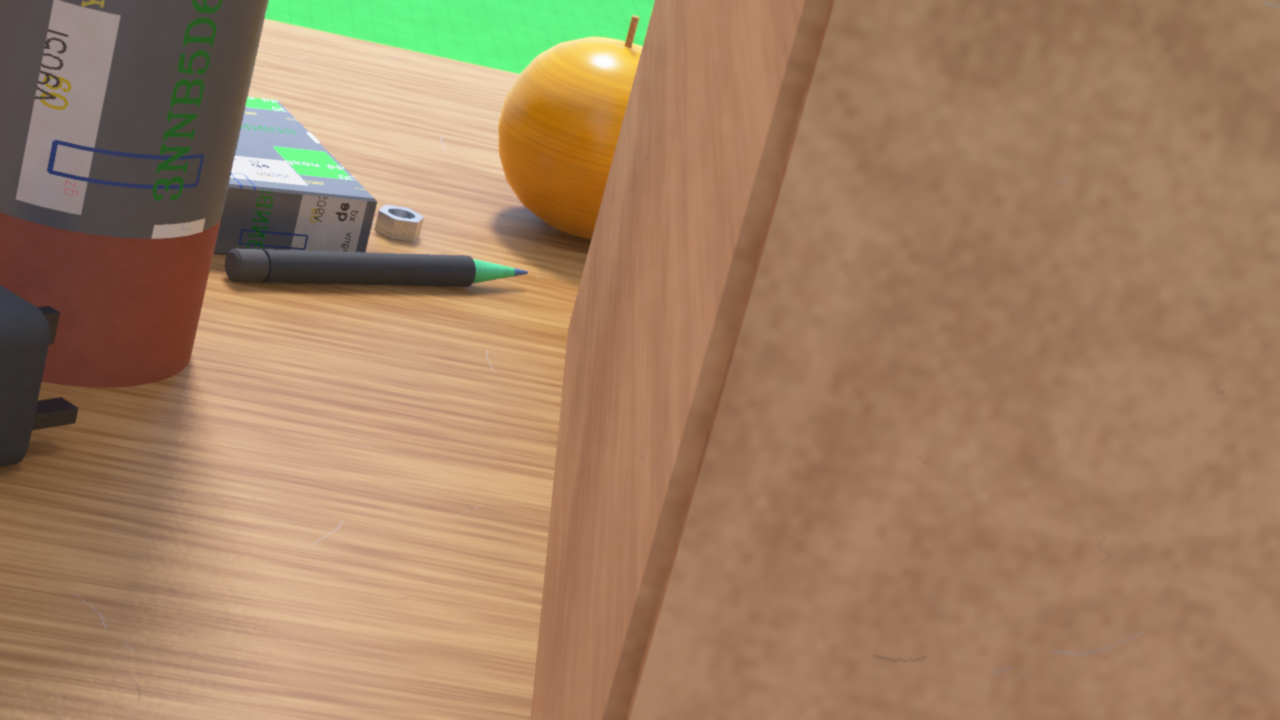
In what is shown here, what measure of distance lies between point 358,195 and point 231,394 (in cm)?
12.6

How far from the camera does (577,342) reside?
75.6 cm

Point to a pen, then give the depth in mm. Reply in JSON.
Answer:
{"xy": [361, 268], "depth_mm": 806}

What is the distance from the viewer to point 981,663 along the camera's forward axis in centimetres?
42.1

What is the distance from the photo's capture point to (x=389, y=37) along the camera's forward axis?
407.7 cm

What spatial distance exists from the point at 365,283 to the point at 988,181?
0.434 meters

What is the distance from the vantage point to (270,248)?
31.94 inches

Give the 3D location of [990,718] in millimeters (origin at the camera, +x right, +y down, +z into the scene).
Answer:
(53, 55, 424)

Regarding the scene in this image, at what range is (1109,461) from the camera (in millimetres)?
410

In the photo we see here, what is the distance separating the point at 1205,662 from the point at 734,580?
0.073 meters

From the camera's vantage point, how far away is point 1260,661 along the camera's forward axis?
1.381ft

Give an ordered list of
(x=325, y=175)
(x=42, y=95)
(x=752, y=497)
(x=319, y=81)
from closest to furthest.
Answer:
(x=752, y=497) < (x=42, y=95) < (x=325, y=175) < (x=319, y=81)

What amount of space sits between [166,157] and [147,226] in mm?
18

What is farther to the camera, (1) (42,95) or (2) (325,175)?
(2) (325,175)

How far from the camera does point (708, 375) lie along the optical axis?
1.349 feet

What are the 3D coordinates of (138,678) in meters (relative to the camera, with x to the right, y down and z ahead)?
(-0.100, 0.064, 0.557)

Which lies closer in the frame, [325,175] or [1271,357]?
[1271,357]

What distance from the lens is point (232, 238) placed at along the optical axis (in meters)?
0.805
